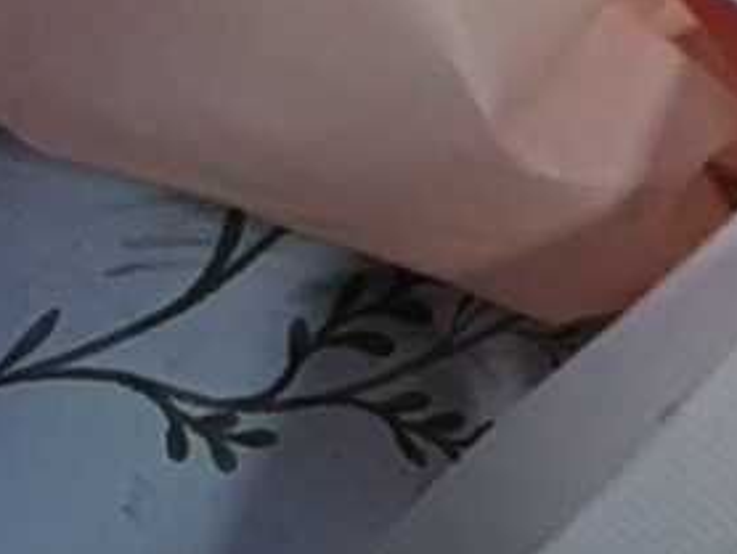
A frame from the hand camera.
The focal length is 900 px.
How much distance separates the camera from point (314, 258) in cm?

11.7cm

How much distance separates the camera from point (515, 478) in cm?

6.2cm

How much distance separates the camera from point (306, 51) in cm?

8.0cm

